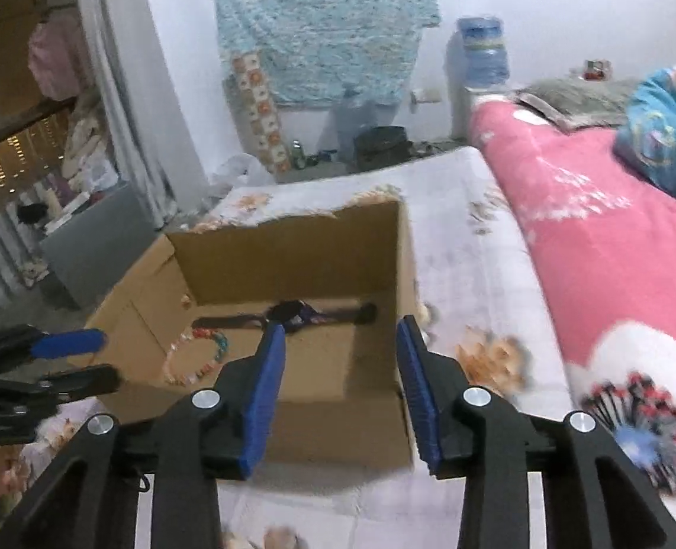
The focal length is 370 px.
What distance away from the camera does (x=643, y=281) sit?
0.264 m

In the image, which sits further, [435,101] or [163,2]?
[435,101]

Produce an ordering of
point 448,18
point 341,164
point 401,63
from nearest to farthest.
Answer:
point 448,18, point 401,63, point 341,164

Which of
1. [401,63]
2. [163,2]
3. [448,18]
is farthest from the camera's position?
[401,63]

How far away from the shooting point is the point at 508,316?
12.24 inches

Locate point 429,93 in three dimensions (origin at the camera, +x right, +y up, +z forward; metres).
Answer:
(0.543, 1.052, 1.898)

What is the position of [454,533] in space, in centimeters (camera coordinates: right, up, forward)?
(7.6, -17.5, 18.8)

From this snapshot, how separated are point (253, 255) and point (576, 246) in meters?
0.364

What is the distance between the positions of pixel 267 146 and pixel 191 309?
1824 millimetres

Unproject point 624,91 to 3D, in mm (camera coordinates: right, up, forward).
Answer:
(685, 411, 578)

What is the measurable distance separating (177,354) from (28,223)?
1.974 metres

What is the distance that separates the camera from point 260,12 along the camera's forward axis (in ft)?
5.640

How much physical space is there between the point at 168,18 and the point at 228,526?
6.860 feet

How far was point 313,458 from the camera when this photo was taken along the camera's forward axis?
0.252m

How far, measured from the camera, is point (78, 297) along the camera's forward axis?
1401mm

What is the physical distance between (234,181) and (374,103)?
92.9cm

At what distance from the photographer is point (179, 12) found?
1.466 meters

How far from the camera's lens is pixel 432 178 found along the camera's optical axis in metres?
0.604

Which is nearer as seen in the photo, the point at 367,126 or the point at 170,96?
the point at 170,96

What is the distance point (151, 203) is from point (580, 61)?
262.4 cm

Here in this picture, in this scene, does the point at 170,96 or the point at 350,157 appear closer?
the point at 170,96

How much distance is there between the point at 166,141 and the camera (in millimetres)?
1740

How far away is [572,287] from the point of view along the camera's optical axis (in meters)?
0.302
